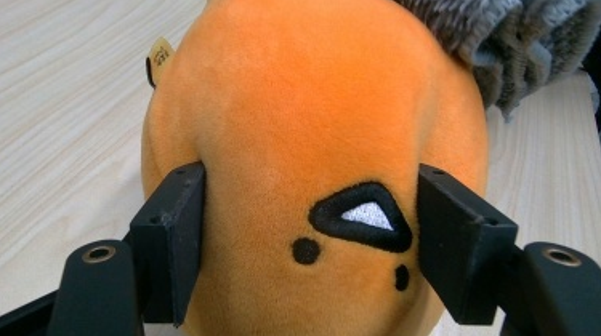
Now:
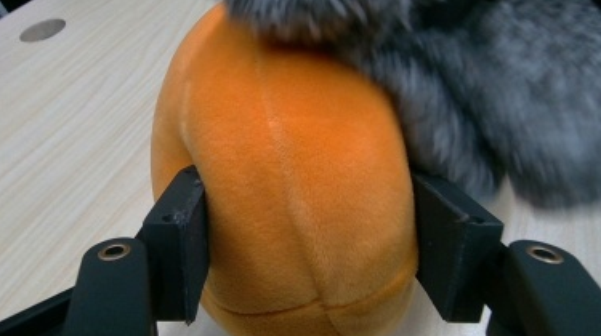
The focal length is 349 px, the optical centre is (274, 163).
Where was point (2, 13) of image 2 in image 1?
out of view
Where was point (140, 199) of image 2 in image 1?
hidden
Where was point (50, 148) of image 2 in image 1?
[43, 63]
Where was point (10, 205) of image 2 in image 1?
out of view
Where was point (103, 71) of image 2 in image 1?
out of view
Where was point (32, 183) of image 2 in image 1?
[22, 95]
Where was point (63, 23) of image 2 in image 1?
out of view
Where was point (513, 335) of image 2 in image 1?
on the gripper
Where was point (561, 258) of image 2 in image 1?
on the gripper
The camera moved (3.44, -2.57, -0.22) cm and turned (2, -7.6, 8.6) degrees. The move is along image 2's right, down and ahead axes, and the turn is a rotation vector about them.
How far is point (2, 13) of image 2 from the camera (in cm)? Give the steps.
Same point in image 1: out of view, so can't triangulate
Depth by eye ≈ 164.8 cm
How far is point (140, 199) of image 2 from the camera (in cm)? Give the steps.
Same point in image 1: hidden, so can't triangulate
Depth by eye ≈ 21.5 cm
